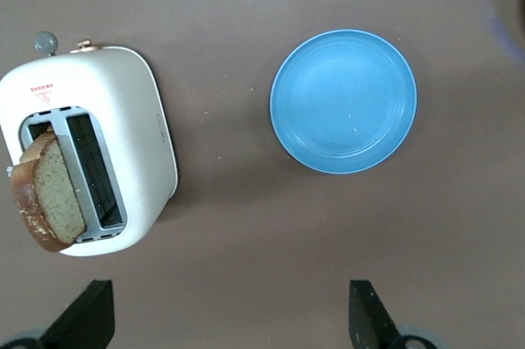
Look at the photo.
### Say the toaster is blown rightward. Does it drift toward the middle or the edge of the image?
the middle

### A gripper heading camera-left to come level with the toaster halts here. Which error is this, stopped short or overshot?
stopped short

